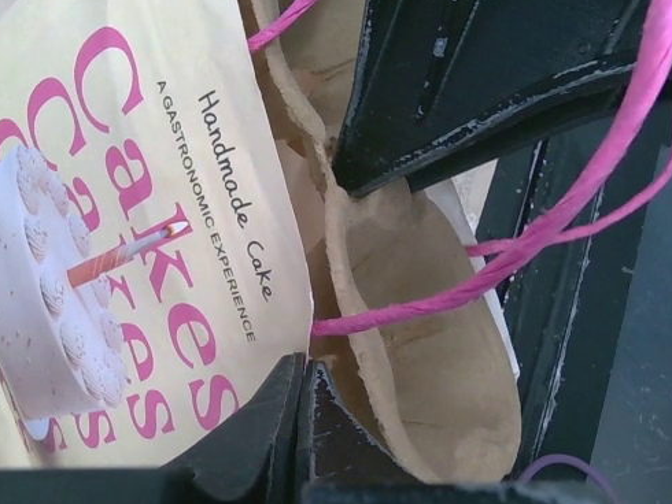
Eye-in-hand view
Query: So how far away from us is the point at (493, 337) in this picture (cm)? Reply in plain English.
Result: The depth is 19.2 cm.
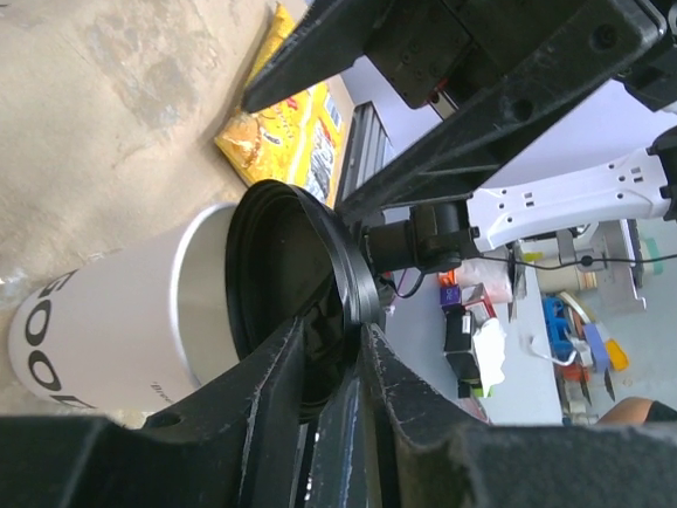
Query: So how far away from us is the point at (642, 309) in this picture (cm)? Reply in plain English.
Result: The depth is 71.1 cm.
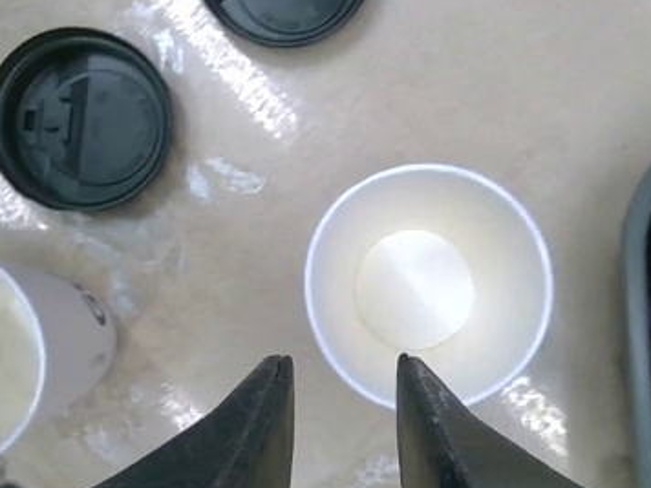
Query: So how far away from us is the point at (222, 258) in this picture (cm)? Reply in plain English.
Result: The depth is 37.3 cm.
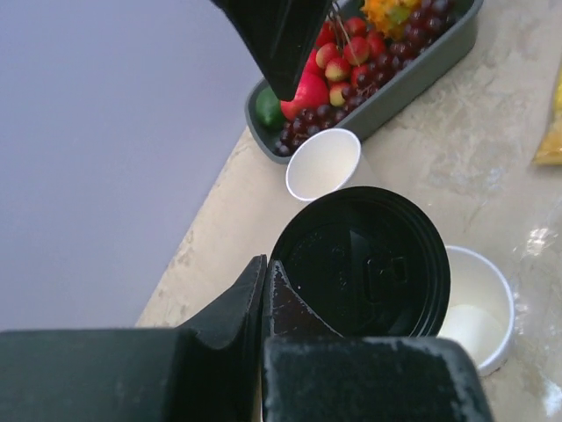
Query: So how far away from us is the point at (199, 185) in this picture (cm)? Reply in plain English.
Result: The depth is 65.5 cm.
